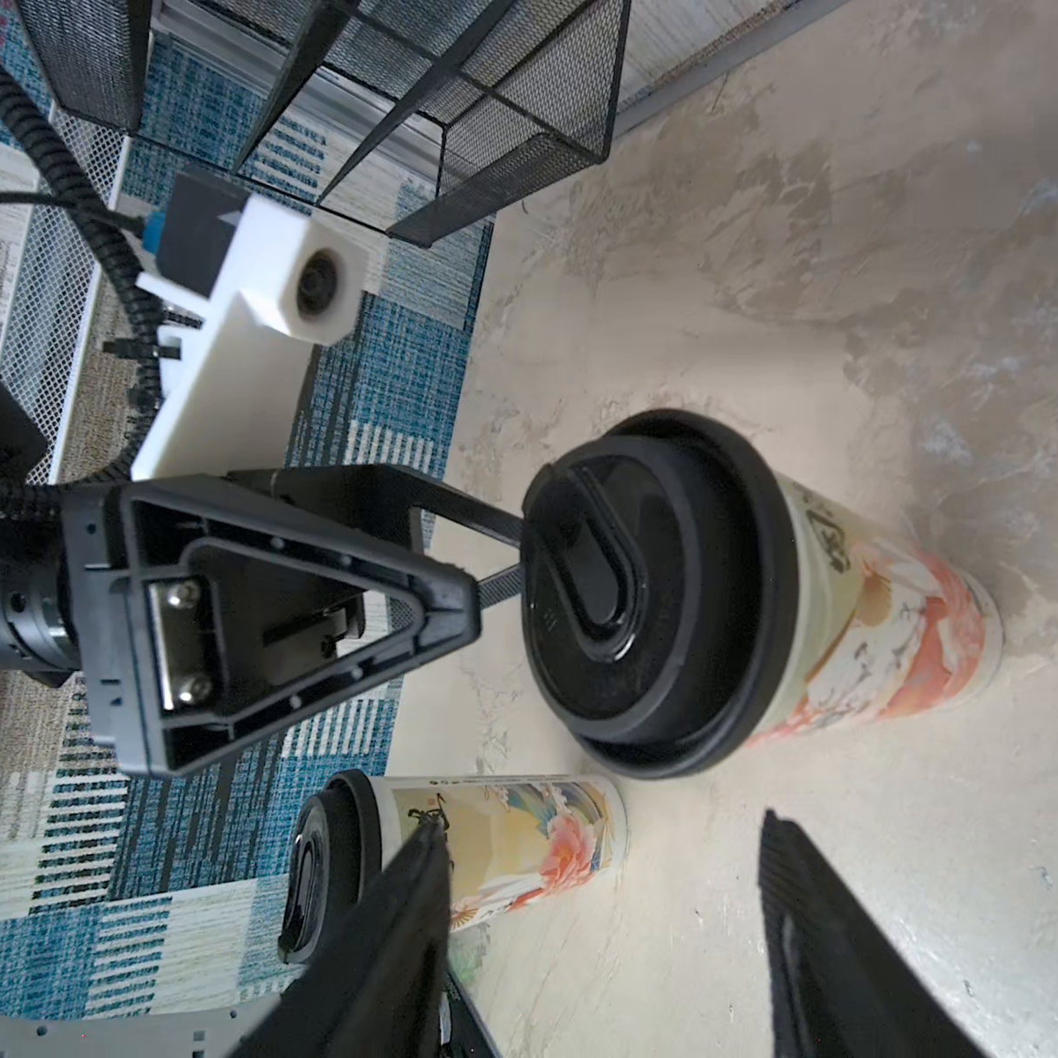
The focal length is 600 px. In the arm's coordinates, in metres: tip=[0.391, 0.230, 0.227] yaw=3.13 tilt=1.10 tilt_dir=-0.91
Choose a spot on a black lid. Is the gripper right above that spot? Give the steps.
Black lid: pixel (654, 575)
Spot straight below the gripper: (1054, 789)
Offset right in the picture ≈ -0.017 m
Offset up in the picture ≈ 0.052 m
Picture right, in the arm's axes = (cos(yaw), sin(yaw)) = (cos(3.13), sin(3.13)) = (-1.000, 0.012)
Picture up, in the arm's axes = (-sin(yaw), cos(yaw)) = (-0.012, -1.000)
Move = offset right × picture right + offset up × picture up = -0.017 × (-1.000, 0.012) + 0.052 × (-0.012, -1.000) = (0.016, -0.052) m
Target = tip + move = (0.391, 0.230) + (0.016, -0.052) = (0.407, 0.178) m
Length of the move = √(0.016² + (-0.052)²) = 0.054 m
Lined up (within 0.02 m)? 0.054 ≥ 0.02, so no
